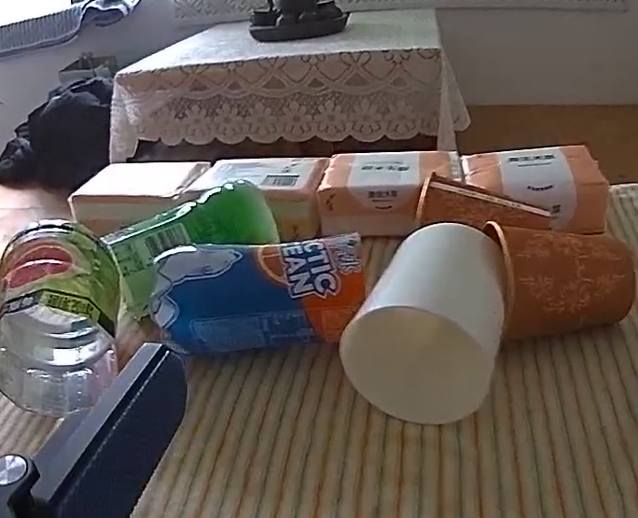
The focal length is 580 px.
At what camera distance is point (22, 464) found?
77 mm

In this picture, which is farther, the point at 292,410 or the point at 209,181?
the point at 209,181

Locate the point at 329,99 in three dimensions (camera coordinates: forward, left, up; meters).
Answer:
(1.118, -0.018, 0.316)

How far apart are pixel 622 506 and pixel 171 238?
1.017ft

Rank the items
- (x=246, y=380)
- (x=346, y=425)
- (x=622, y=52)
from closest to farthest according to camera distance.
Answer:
(x=346, y=425), (x=246, y=380), (x=622, y=52)

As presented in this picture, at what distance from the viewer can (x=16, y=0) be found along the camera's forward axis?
2.486 metres

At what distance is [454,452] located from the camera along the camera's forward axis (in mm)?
266

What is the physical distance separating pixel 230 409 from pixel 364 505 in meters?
0.099

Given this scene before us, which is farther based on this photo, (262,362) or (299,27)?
(299,27)

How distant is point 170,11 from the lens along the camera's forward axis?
173.9 centimetres

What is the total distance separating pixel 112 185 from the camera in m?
0.500

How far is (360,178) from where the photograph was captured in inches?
17.75

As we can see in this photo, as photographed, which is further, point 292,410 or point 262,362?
point 262,362

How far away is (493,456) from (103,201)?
383 mm

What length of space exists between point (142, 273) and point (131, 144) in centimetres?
96.9

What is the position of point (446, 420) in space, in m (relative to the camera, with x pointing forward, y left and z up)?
(0.279, -0.062, -0.083)

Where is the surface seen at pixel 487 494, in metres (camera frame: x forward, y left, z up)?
(0.241, -0.073, -0.110)

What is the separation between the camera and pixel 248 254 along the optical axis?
0.331m

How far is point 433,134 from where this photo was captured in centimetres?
112.8

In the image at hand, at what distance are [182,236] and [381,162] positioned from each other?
7.22 inches

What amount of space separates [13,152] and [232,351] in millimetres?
1586

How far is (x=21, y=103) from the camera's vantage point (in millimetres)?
2001

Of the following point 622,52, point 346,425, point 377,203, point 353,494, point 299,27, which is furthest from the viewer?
point 622,52
